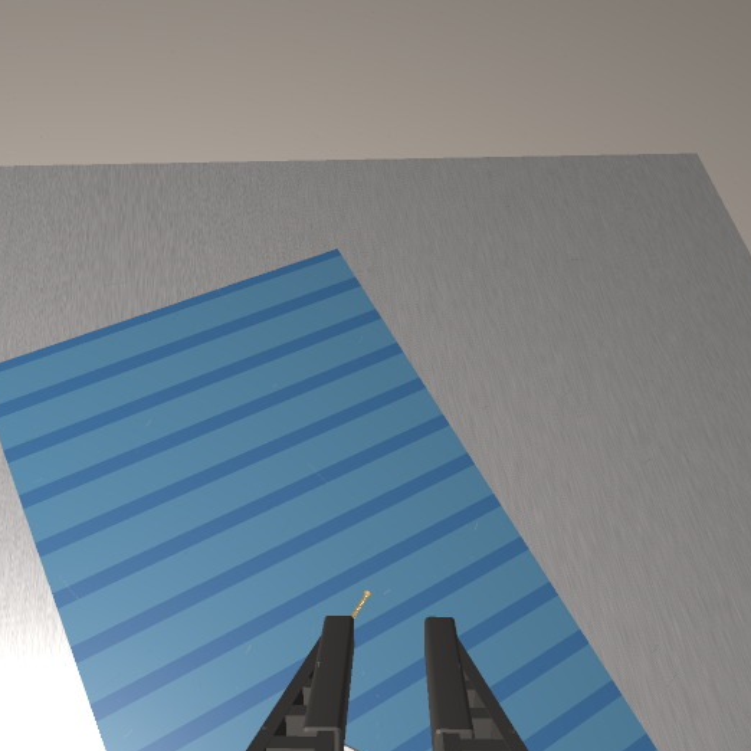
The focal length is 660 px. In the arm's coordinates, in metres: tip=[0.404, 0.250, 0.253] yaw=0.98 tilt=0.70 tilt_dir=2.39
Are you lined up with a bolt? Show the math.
Bolt: at (360, 604)
Going straight down, the gripper lands at: (329, 699)
Offset right in the picture ~ 0.016 m
Offset up in the picture ~ 0.053 m
Picture right, in the arm's axes = (cos(yaw), sin(yaw)) = (cos(0.98), sin(0.98)) = (0.557, 0.830)
Picture up, in the arm's axes = (-sin(yaw), cos(yaw)) = (-0.830, 0.557)
Move = offset right * picture right + offset up * picture up = 0.016 * (0.557, 0.830) + 0.053 * (-0.830, 0.557) = (-0.035, 0.043) m
Target = tip + move = (0.404, 0.250) + (-0.035, 0.043) = (0.369, 0.293) m
Length of the move = sqrt((-0.035)**2 + 0.043**2) = 0.055 m
Lined up (within 0.02 m)? 0.055 >= 0.02, so no
